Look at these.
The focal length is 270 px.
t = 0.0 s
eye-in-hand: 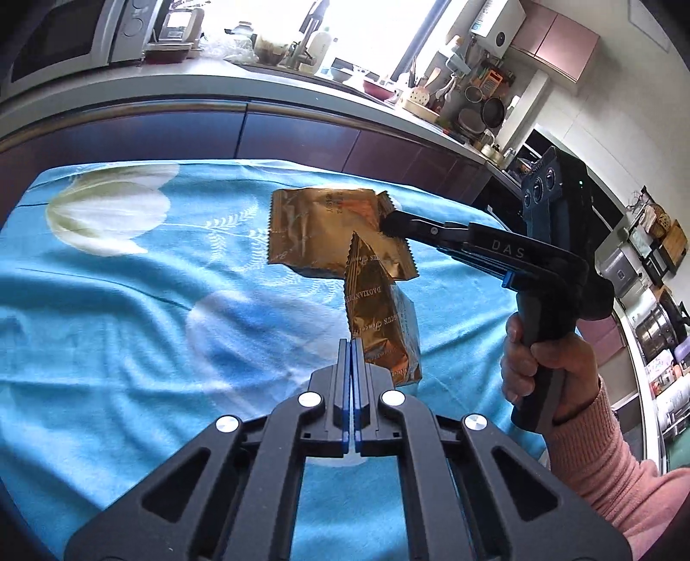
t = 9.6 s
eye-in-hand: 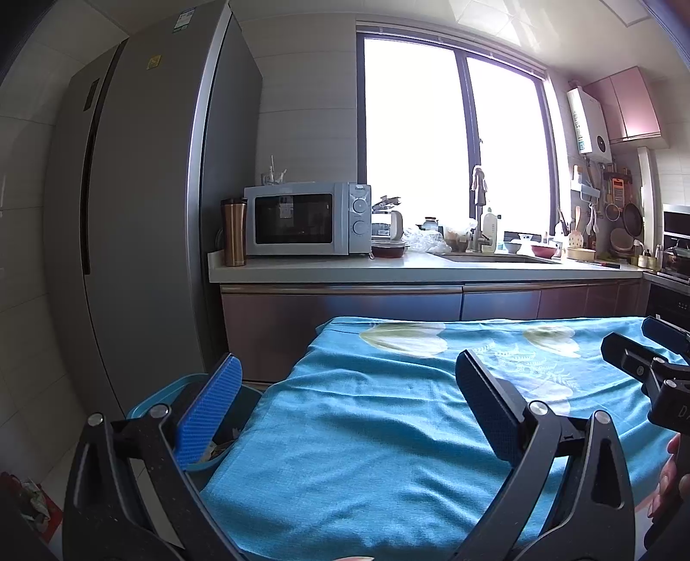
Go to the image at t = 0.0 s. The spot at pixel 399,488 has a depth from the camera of 12.8 cm.
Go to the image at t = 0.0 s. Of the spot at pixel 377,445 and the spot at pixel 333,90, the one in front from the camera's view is the spot at pixel 377,445.
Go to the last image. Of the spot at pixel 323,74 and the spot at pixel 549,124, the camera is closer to the spot at pixel 323,74.
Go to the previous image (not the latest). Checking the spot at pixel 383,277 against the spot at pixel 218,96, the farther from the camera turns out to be the spot at pixel 218,96.
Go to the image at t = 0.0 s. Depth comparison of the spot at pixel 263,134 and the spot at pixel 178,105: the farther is the spot at pixel 263,134.
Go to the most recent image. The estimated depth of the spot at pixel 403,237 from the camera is 122.3 cm.
